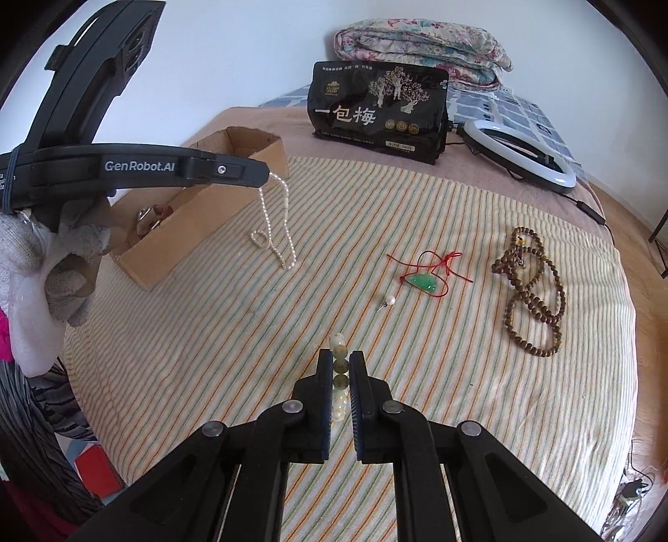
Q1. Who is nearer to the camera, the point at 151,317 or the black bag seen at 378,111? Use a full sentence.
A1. Measured from the camera, the closer of the point at 151,317 and the black bag seen at 378,111 is the point at 151,317.

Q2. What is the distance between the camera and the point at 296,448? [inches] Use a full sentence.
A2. The z-distance from the camera to the point at 296,448 is 2.6 in.

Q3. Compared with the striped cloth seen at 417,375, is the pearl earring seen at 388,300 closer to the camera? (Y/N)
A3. N

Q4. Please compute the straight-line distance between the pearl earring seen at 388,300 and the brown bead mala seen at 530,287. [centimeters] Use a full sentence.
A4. Measured point to point, the pearl earring seen at 388,300 and the brown bead mala seen at 530,287 are 15.1 cm apart.

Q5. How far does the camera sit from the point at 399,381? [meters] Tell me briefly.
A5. The depth of the point at 399,381 is 0.179 m.

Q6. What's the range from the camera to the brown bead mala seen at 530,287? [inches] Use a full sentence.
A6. The depth of the brown bead mala seen at 530,287 is 8.0 in.

